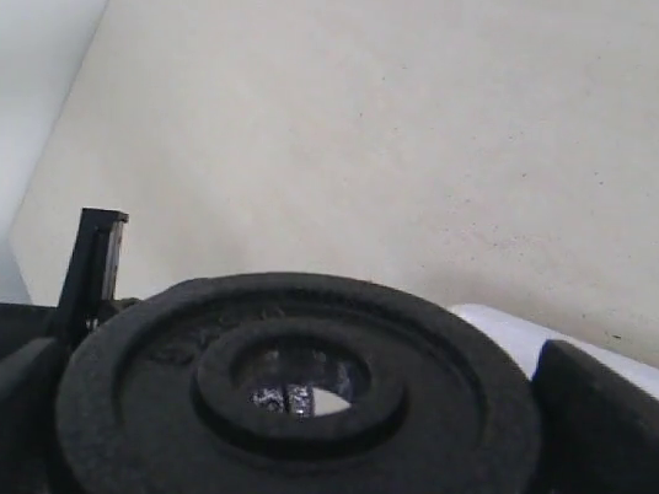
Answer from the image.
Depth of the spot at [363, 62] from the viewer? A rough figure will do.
419 millimeters

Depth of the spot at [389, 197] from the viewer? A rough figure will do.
387 millimeters

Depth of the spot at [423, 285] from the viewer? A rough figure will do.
361 millimeters

